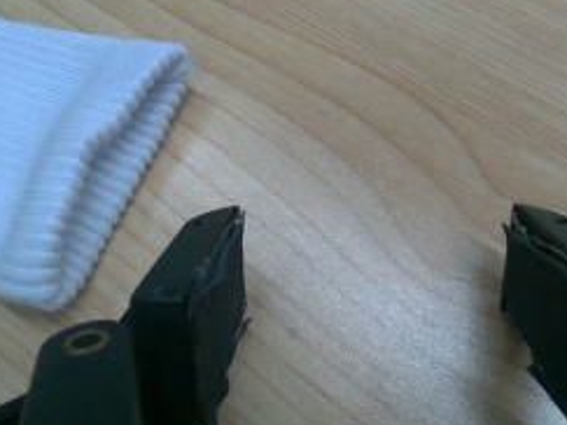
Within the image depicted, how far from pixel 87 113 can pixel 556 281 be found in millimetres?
104

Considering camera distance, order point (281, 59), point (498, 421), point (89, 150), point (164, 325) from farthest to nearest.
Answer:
1. point (281, 59)
2. point (89, 150)
3. point (498, 421)
4. point (164, 325)

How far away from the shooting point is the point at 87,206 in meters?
0.12

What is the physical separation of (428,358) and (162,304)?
0.198 feet

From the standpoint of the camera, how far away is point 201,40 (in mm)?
146

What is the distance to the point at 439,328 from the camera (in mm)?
104

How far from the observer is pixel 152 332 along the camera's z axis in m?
0.07

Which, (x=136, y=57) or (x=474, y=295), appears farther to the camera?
(x=136, y=57)

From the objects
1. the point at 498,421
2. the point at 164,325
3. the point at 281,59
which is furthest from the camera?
the point at 281,59

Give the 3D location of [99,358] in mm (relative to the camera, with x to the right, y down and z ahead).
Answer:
(-22, 17, 62)

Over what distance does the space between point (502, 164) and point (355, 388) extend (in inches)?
2.49

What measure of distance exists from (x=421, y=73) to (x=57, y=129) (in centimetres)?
9.2

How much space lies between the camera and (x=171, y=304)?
0.218 feet

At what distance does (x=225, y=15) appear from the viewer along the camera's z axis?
5.89 inches

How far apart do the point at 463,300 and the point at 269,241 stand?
0.148 ft

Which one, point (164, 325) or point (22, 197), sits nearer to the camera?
point (164, 325)

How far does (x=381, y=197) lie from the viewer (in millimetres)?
119

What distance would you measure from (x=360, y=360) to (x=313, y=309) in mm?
15

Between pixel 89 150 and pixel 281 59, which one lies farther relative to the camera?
pixel 281 59

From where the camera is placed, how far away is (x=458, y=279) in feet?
0.35

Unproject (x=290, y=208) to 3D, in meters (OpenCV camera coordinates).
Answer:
(0.002, -0.001, 0.120)

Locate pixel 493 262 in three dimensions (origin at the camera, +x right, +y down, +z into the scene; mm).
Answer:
(47, 11, 109)

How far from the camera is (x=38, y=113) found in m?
0.13
